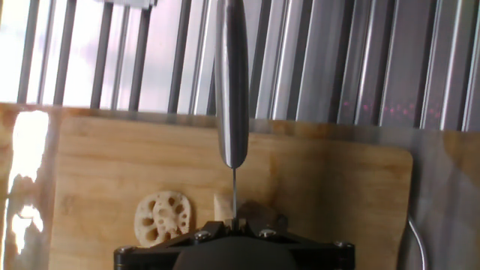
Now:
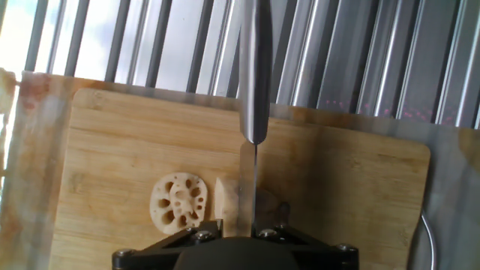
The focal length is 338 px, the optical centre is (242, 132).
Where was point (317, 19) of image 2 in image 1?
[291, 32]
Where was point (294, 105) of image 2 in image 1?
[273, 118]
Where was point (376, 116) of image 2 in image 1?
[356, 124]
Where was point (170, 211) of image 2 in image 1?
[154, 229]
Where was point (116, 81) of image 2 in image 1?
[101, 106]
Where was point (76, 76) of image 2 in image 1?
[64, 103]
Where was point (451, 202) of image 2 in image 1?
[440, 207]
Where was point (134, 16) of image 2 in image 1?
[115, 42]
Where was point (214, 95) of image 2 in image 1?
[195, 114]
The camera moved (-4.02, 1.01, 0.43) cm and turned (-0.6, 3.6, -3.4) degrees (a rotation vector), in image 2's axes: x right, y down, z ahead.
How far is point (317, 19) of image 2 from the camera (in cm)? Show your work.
Same point in image 1: (291, 32)
Lens distortion: small
Corrected for the turn = (291, 32) rotated by (0.6, -3.6, 3.4) degrees = (276, 31)
Shift in x = 276 − 317 = -41 px
Pixels from centre = 276 − 242 = 34 px
Depth = (focal length × move right − pixels from centre × move ahead) ÷ shift = (338 × (-4.02) − 34 × 0.43) ÷ (-41) = (-1358.76 − 14.62) ÷ (-41) = -1373.38 ÷ (-41) = 33.5 cm
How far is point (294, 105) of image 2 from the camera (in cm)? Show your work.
Same point in image 1: (273, 118)
Lens distortion: small
Corrected for the turn = (273, 118) rotated by (0.6, -3.6, 3.4) degrees = (253, 116)
Shift in x = 253 − 294 = -41 px
Pixels from centre = 253 − 242 = 11 px
Depth = (focal length × move right − pixels from centre × move ahead) ÷ shift = (338 × (-4.02) − 11 × 0.43) ÷ (-41) = (-1358.76 − 4.73) ÷ (-41) = -1363.49 ÷ (-41) = 33.3 cm
